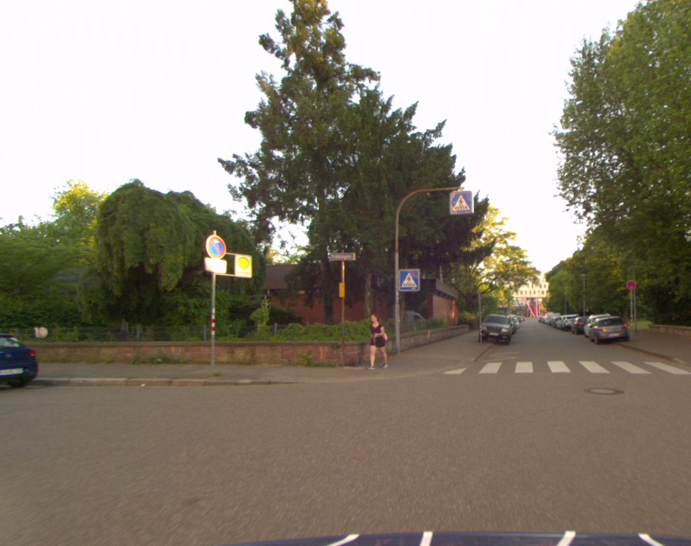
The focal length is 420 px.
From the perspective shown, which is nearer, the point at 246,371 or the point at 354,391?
the point at 354,391

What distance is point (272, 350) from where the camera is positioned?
1335 cm

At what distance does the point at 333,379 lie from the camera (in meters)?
11.4

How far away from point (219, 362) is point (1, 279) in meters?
13.2

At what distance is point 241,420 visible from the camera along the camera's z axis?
7179 mm

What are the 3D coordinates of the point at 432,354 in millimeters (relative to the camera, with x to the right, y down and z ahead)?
(3659, 3342, 16714)

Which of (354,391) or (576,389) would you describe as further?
(354,391)

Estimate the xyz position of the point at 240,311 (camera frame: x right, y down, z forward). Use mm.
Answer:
(-5022, 2065, 22859)

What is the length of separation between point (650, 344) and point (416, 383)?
14796 millimetres

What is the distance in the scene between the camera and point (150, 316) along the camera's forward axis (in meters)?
18.2

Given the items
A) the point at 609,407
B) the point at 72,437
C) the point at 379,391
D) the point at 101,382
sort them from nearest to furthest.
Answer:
the point at 609,407
the point at 72,437
the point at 379,391
the point at 101,382

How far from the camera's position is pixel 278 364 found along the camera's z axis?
1323 cm

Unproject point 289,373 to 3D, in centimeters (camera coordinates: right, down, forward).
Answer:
(-147, 290, 1232)

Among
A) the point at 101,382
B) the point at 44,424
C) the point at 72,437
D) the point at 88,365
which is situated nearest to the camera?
the point at 72,437

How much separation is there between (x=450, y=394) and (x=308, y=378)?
170 inches

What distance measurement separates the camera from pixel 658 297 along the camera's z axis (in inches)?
1057

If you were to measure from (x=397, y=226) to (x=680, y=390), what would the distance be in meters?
12.3

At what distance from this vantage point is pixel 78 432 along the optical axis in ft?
23.1

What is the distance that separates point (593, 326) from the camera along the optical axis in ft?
71.5

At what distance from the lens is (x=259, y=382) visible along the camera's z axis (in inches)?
435

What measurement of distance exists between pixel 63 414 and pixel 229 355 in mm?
5475

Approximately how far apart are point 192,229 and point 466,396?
1132 cm

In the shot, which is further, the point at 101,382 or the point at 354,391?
the point at 101,382
